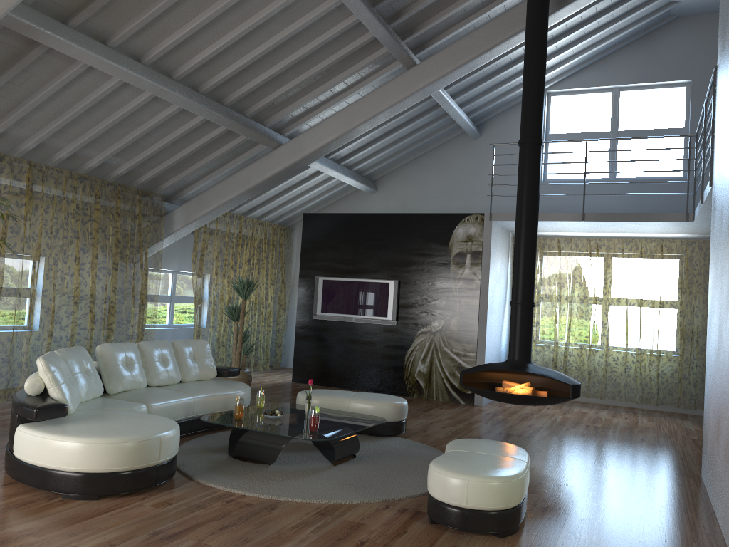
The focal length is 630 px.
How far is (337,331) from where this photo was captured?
940 cm

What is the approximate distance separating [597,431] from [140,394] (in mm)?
4910

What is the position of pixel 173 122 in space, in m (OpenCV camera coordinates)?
(-2.20, -1.73, 7.26)

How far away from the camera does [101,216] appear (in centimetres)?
1214

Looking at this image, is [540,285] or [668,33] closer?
[668,33]

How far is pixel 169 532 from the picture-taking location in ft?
11.1

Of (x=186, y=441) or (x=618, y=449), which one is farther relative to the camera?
(x=618, y=449)

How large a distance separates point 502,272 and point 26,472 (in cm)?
688

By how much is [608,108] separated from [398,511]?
793 cm

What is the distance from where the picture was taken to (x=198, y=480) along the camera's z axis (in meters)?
4.30

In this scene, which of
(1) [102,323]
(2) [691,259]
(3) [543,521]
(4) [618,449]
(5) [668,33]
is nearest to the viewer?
(3) [543,521]

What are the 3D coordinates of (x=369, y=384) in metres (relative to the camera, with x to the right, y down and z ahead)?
(0.08, 1.60, 9.13)

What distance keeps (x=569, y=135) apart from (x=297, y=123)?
4.45 metres

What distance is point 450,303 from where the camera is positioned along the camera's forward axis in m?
8.73

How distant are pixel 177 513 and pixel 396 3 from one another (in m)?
5.39

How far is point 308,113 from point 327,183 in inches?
92.8

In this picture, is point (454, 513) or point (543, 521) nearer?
point (454, 513)

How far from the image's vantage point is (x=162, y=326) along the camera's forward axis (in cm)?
1010

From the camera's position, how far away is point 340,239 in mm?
9480

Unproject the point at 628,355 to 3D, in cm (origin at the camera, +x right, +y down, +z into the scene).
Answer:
(581, 179, 1387)

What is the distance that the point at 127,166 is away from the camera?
7698 mm

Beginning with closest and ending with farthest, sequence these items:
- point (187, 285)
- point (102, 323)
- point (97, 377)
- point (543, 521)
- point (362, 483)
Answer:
1. point (543, 521)
2. point (362, 483)
3. point (97, 377)
4. point (187, 285)
5. point (102, 323)

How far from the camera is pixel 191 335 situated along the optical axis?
10.5 metres
